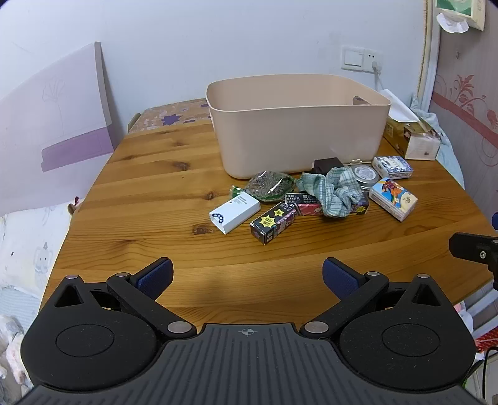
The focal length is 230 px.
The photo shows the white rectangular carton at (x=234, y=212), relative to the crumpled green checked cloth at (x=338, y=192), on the left.
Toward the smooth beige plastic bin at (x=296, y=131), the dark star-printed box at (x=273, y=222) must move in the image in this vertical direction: up.
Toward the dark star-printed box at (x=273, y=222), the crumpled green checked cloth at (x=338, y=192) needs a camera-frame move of 0.076 meters left, 0.035 meters down and 0.006 meters forward.
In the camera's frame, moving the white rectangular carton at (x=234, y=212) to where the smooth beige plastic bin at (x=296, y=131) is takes 0.081 meters right, 0.107 meters up and 0.005 meters forward.
